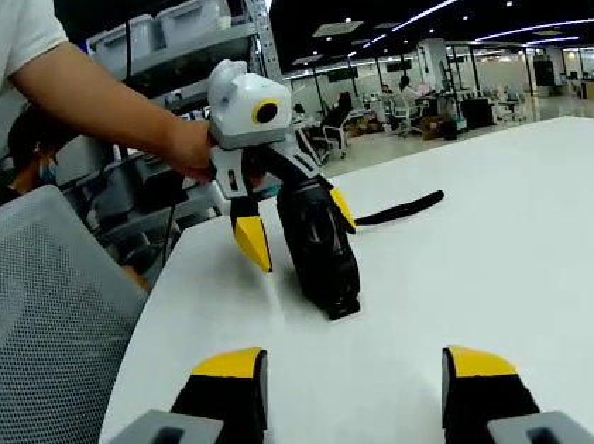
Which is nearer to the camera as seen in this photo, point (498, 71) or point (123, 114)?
point (123, 114)

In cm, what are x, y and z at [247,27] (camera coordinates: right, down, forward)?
(-19.7, -64.2, 84.2)

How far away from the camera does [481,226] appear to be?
0.250m

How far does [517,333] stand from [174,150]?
359 mm

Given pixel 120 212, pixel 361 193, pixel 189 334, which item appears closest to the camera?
pixel 189 334

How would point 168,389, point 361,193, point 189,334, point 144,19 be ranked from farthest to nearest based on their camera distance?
point 144,19, point 361,193, point 189,334, point 168,389

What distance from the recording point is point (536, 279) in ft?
0.517

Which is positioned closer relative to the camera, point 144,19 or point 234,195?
point 234,195

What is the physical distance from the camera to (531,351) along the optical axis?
0.373ft

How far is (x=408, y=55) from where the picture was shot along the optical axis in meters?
5.029

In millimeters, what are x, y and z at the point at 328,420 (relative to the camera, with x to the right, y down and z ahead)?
(11, 103, 129)

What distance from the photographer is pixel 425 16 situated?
4289 mm

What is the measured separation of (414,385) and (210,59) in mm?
1286

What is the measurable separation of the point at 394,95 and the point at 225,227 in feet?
17.403

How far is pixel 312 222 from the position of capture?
0.212 meters

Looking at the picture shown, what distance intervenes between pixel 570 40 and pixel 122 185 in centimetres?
746.3

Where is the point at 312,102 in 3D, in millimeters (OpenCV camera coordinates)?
(241, -2327, 5490)

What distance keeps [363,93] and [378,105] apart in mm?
405

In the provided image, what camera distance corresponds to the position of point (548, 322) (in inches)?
4.85

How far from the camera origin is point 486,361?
74 millimetres

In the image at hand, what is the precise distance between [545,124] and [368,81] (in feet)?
17.546

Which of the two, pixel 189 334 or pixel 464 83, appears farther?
pixel 464 83

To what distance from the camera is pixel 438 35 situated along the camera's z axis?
4628 mm
